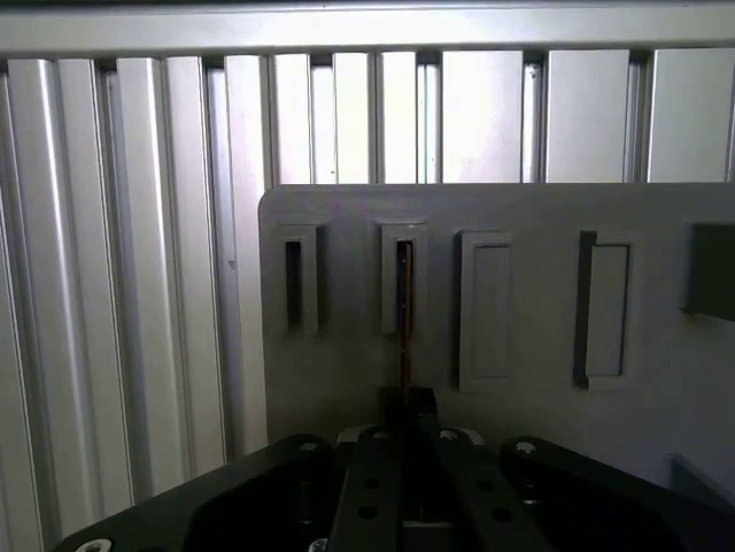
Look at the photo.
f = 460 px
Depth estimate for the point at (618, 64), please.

16.6 cm.

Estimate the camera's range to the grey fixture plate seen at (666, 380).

17.3 cm.

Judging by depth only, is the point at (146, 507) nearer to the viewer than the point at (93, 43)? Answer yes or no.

Yes.

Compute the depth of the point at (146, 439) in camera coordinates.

18.5 cm.

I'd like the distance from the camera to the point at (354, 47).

16.7 cm.

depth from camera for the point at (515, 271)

16.5 cm.

